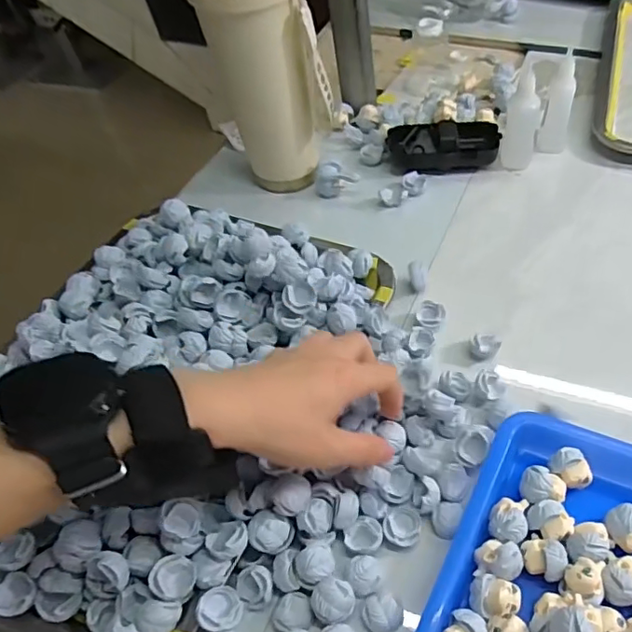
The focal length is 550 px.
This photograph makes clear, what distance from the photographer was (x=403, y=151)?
580 mm

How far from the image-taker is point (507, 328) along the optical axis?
0.43m

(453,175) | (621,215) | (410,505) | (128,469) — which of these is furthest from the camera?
(453,175)

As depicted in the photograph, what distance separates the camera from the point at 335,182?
1.841 ft

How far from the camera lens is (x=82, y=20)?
233.0 cm

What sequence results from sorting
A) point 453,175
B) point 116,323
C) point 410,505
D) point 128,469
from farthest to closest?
1. point 453,175
2. point 116,323
3. point 410,505
4. point 128,469

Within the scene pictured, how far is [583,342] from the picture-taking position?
0.41 m

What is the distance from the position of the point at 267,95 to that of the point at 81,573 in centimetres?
40.5

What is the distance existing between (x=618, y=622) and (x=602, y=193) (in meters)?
0.40

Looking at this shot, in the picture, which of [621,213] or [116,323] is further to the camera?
[621,213]

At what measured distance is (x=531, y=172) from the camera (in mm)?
552

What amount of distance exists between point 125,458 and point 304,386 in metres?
0.09

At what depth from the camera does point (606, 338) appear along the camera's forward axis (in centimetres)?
41.0

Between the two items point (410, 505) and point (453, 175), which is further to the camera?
point (453, 175)

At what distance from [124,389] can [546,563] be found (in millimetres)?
237

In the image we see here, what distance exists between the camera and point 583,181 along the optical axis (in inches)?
20.80

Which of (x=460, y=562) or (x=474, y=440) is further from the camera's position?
(x=474, y=440)

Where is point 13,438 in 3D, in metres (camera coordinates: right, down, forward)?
(-0.114, 0.049, 0.227)

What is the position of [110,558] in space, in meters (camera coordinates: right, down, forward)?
(-0.111, 0.134, 0.303)

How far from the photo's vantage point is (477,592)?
275 millimetres

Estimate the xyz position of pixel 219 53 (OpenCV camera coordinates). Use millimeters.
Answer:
(-72, -208, 508)

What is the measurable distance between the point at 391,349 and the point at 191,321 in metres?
0.15

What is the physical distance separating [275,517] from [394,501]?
0.08 meters
